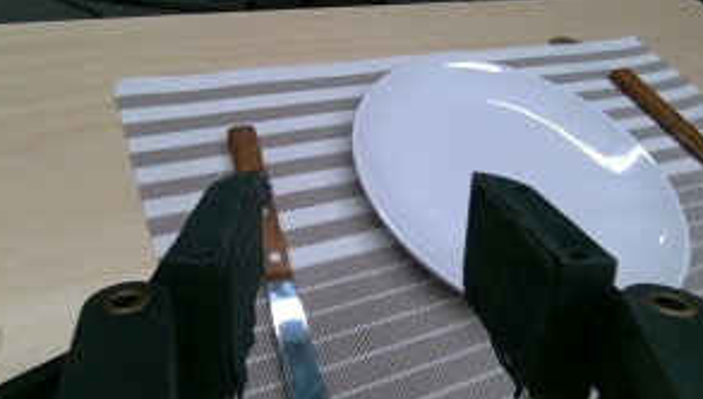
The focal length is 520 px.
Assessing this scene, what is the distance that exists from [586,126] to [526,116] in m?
0.040

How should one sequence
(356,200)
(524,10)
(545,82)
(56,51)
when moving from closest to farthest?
(356,200) → (56,51) → (545,82) → (524,10)

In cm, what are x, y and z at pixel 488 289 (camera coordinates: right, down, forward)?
(2.5, 1.6, 9.6)

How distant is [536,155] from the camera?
13.35 inches

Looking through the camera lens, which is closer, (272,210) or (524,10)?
(272,210)

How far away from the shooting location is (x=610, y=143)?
35.1 cm

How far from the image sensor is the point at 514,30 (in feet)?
1.487

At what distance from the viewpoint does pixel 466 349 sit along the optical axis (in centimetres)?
24.5

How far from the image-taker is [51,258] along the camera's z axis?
8.84 inches

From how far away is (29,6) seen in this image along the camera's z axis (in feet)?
4.210

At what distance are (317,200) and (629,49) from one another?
35.4cm

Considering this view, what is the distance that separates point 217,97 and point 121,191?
89 mm

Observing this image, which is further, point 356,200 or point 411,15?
point 411,15

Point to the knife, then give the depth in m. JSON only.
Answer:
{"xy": [281, 289], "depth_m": 0.238}

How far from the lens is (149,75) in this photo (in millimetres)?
312

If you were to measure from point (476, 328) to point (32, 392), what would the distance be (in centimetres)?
21.7

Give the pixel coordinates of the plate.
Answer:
(517, 169)

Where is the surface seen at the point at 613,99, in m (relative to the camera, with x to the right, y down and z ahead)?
(0.203, -0.078, 0.412)

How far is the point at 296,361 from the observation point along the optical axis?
0.219m
